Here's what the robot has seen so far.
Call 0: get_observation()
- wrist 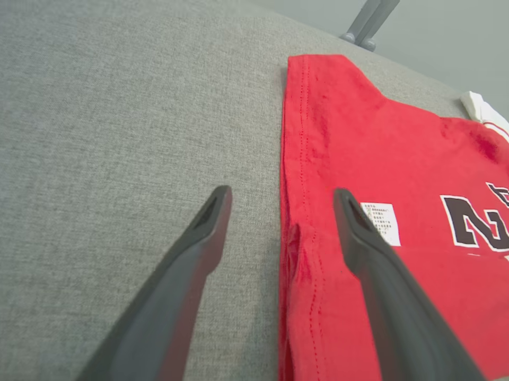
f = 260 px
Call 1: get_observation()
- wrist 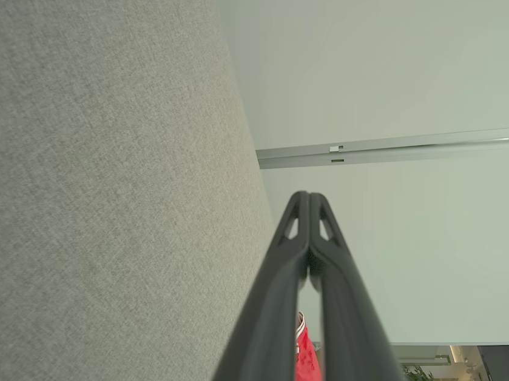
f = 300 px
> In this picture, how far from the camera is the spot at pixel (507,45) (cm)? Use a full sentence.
Seen from the camera, the spot at pixel (507,45) lies at a depth of 54.3 centimetres.
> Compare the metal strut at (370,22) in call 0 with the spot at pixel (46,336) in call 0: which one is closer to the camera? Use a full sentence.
Comparing how far the metal strut at (370,22) in call 0 and the spot at pixel (46,336) in call 0 are from the camera, the nearer is the spot at pixel (46,336) in call 0.
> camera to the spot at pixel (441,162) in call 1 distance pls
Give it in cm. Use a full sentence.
From where the picture was taken, the spot at pixel (441,162) in call 1 is about 72.7 centimetres away.
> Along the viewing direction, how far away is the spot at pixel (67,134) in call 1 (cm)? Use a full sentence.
The spot at pixel (67,134) in call 1 appears at a camera distance of 15.5 centimetres.
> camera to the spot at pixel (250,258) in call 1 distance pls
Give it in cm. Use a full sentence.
The estimated depth of the spot at pixel (250,258) in call 1 from the camera is 36.9 centimetres.
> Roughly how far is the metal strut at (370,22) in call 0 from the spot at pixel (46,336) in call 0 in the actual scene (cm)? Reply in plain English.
Straight-line distance, the metal strut at (370,22) in call 0 to the spot at pixel (46,336) in call 0: 66.7 centimetres.
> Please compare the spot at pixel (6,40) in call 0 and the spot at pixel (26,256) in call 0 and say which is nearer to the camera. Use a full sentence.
Looking at the spot at pixel (6,40) in call 0 and the spot at pixel (26,256) in call 0, the camera sits closer to the spot at pixel (26,256) in call 0.
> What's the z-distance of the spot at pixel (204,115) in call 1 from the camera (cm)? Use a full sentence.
Along the camera's viewing axis, the spot at pixel (204,115) in call 1 is 28.1 centimetres out.
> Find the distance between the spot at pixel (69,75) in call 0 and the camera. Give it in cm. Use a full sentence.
Relative to the camera, the spot at pixel (69,75) in call 0 sits at a depth of 14.9 centimetres.
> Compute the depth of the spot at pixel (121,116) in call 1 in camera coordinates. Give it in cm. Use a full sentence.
The range from the camera to the spot at pixel (121,116) in call 1 is 18.7 centimetres.
